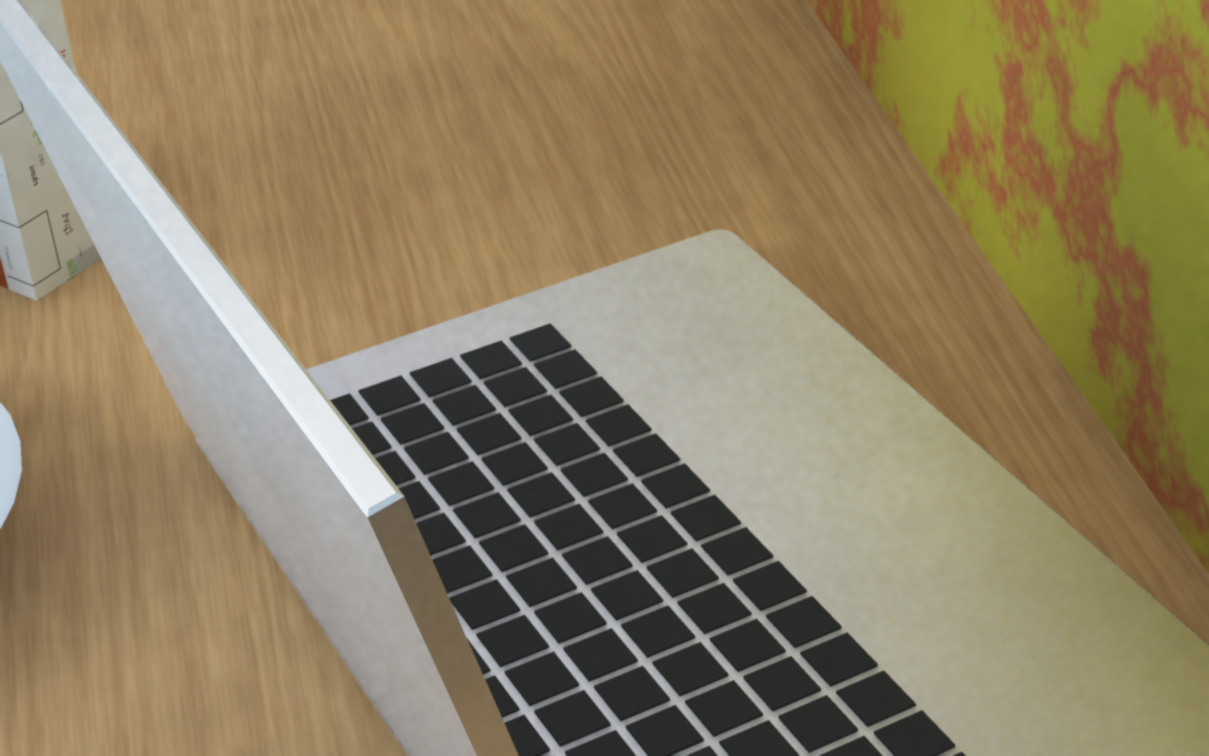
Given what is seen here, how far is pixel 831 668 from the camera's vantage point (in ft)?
2.187

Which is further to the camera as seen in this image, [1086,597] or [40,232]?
[40,232]

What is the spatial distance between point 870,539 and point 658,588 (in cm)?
6.7

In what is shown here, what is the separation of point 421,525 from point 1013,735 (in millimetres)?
198

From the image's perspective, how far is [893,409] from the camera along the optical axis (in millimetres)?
767

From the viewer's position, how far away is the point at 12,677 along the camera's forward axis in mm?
706

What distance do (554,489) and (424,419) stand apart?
0.197ft

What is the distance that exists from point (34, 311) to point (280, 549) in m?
0.218

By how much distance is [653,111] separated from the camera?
0.964 meters

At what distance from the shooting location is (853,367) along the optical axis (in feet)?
2.583

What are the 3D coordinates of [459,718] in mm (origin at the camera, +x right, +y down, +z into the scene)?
(-30, 70, 481)

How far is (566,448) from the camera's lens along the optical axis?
759 mm

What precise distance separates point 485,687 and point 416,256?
0.422m

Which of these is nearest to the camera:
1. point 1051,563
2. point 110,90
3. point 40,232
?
point 1051,563

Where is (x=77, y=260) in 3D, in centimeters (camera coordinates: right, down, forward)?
(-19.9, -4.4, 88.6)

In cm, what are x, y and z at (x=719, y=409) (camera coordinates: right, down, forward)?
(3.8, 1.0, 77.3)

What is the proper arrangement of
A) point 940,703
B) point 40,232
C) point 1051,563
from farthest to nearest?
point 40,232
point 1051,563
point 940,703

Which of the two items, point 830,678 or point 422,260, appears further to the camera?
point 422,260

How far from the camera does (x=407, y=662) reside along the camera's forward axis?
1.709ft

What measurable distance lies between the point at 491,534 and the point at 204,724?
0.106m

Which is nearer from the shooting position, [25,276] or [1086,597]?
[1086,597]

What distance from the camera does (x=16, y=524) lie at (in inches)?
30.19

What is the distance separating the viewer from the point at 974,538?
27.99 inches
